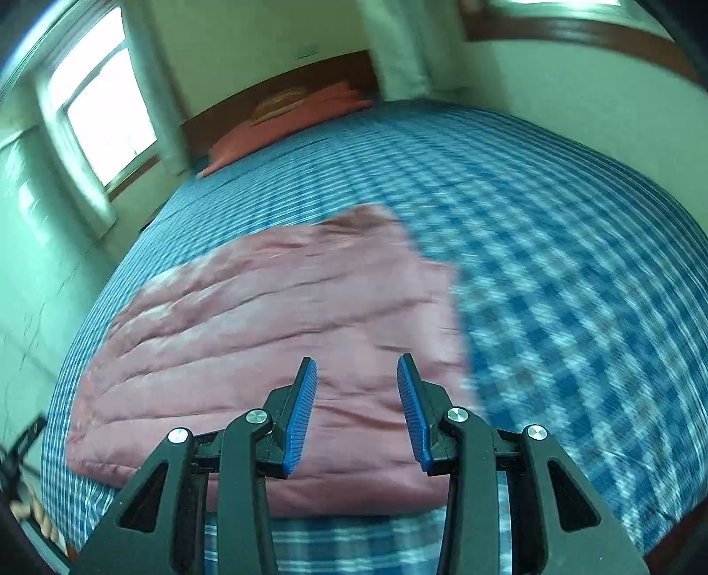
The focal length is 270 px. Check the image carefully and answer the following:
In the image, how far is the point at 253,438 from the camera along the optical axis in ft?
0.212

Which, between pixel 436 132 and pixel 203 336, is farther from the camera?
pixel 436 132

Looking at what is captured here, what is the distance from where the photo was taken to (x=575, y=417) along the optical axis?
13.7cm

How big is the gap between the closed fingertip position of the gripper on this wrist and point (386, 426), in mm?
50

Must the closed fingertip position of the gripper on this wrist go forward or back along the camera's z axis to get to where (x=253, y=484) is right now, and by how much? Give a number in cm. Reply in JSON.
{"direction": "back", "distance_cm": 8.1}

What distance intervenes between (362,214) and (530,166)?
1.070 ft

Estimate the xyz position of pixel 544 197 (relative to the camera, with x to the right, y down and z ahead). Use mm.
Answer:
(264, -143, 302)

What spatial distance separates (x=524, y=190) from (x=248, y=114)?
161.2 centimetres

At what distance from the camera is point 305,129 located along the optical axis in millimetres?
1099

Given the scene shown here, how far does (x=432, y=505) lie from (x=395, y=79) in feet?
3.255

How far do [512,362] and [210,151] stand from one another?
1.851 m

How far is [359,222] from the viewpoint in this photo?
327 mm

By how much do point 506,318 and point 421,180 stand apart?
0.968 ft

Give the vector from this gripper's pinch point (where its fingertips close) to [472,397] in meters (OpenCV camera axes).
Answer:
(0.083, 0.037, 0.049)

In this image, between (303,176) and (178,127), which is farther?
(178,127)

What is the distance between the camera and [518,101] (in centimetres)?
50.2

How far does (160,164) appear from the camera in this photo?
1.395 metres

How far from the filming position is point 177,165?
4.232 ft

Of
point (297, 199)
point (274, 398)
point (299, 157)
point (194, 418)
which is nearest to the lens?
point (274, 398)

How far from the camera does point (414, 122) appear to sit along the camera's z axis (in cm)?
69.7

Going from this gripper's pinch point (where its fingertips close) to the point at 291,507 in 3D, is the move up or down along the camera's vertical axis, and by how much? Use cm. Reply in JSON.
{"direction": "down", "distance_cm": 9.9}

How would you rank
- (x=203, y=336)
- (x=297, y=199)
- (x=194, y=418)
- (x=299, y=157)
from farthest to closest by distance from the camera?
(x=299, y=157), (x=297, y=199), (x=203, y=336), (x=194, y=418)

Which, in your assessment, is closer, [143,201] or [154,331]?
[154,331]

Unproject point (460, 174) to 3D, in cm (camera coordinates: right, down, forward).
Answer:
(17.1, -20.8, 39.8)

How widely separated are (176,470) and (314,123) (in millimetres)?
1385

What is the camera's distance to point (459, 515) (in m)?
0.040

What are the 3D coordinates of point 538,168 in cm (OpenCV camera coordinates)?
(31.3, -22.6, 35.6)
